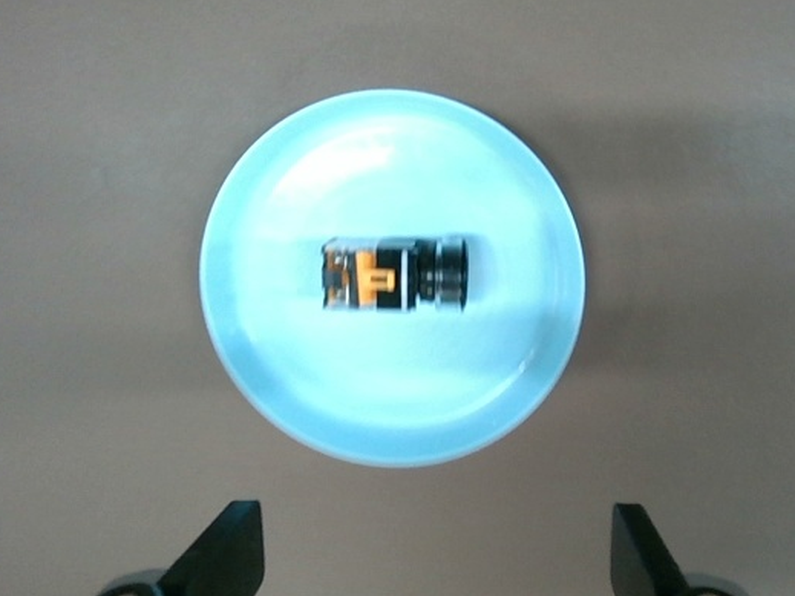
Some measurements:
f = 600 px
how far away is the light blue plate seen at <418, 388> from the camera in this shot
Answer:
318 millimeters
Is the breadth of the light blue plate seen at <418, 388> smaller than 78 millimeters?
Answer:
nope
